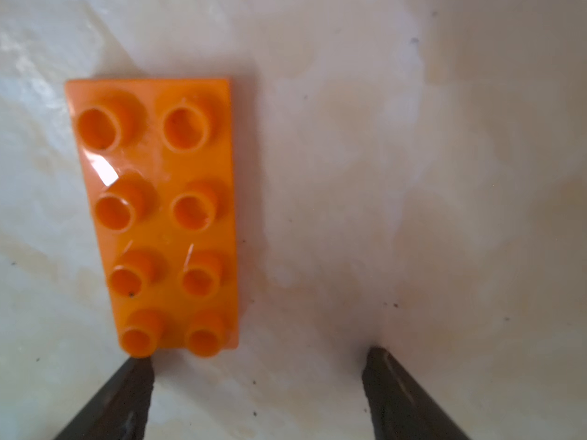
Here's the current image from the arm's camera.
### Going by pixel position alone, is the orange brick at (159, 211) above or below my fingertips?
above

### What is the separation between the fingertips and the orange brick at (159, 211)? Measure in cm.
5.7

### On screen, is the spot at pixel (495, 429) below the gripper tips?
yes

